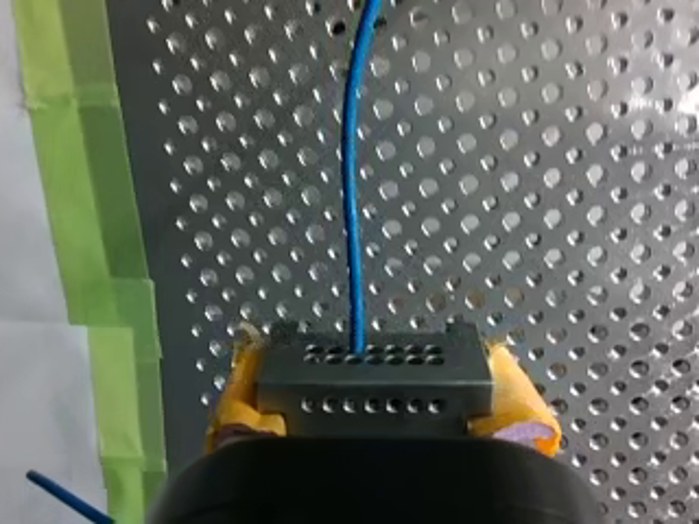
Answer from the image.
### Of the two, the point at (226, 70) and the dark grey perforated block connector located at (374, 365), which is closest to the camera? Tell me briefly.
The dark grey perforated block connector located at (374, 365), it seems.

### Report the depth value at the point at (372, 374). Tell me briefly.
Approximately 0.11 meters.

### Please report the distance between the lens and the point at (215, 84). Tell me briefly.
It's about 0.33 meters away.

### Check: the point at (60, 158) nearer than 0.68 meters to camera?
yes

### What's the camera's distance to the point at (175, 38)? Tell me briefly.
Its depth is about 0.33 meters.

